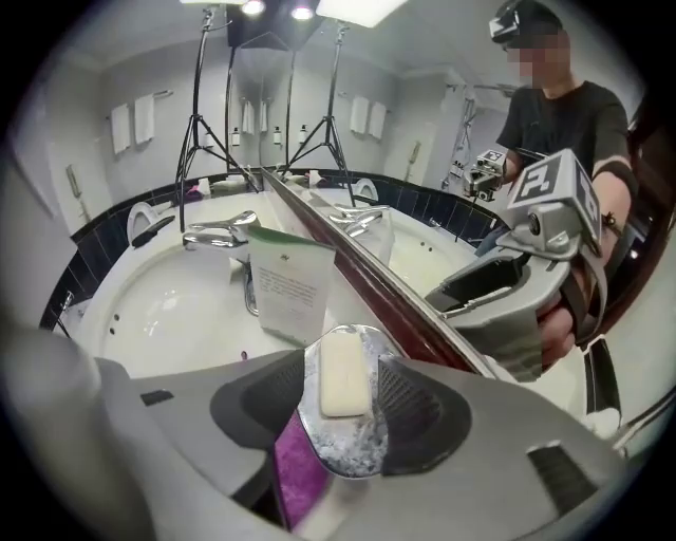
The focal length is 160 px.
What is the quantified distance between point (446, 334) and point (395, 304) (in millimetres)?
40

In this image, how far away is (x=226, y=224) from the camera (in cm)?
22.2

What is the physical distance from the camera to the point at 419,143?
1.221m

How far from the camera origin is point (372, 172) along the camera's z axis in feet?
5.494

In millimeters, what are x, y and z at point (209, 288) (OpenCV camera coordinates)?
(-250, 29, 255)

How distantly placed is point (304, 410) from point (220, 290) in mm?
272

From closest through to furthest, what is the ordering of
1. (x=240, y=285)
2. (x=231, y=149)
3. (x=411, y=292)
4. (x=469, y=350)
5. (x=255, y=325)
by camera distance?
(x=469, y=350) < (x=411, y=292) < (x=255, y=325) < (x=240, y=285) < (x=231, y=149)

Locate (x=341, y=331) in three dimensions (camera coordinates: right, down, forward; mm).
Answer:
(2, 50, 133)

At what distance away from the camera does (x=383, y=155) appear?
1.576m

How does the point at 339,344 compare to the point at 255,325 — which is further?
the point at 255,325

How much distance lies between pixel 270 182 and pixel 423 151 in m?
1.550

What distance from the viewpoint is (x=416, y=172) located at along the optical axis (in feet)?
4.547

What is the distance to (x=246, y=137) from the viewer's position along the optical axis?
1007mm

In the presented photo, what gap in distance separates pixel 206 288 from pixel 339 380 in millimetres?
304

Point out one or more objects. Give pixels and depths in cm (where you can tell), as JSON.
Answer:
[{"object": "soap dish", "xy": [343, 449]}, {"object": "printed card", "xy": [290, 286], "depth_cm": 15.2}]

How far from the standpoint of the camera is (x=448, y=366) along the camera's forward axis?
0.078 meters

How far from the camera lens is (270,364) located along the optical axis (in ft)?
0.271

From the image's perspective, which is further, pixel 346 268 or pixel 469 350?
pixel 346 268
